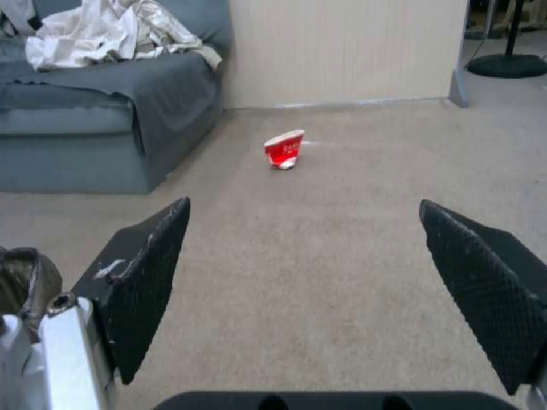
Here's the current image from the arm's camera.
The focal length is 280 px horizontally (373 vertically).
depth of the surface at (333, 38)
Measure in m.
~1.318 meters

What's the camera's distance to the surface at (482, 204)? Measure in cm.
~70.9 centimeters

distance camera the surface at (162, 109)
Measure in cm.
~88.8 centimeters

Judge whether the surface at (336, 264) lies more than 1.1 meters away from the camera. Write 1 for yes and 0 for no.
0

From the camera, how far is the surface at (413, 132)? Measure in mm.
~1085 millimeters

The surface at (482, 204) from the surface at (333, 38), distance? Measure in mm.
~897 millimeters

